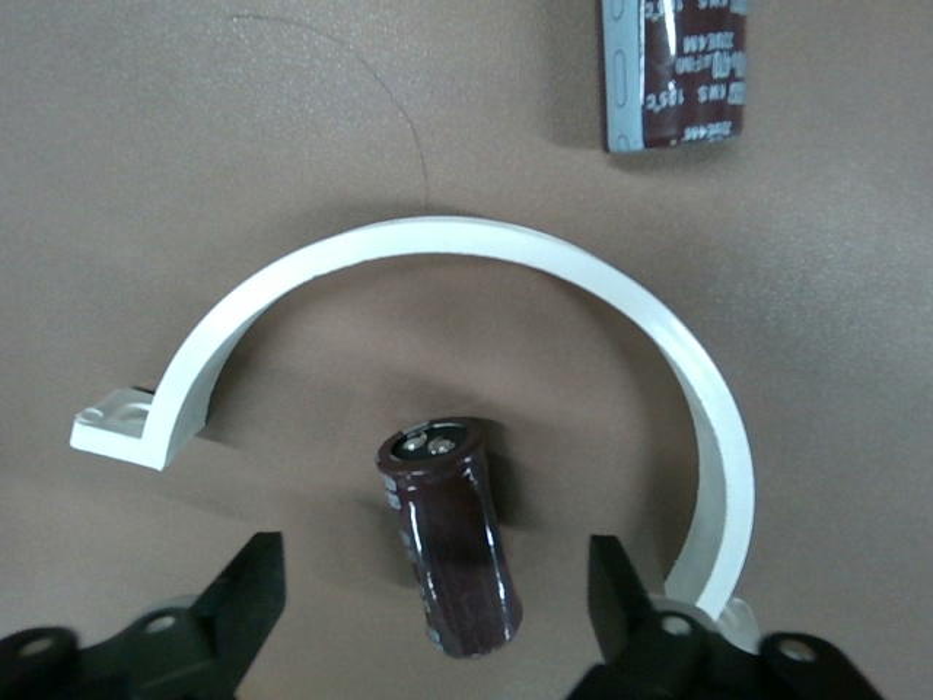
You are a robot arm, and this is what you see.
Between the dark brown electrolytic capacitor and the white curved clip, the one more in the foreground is the white curved clip.
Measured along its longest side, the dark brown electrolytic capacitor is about 66mm.
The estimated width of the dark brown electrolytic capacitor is 24mm.
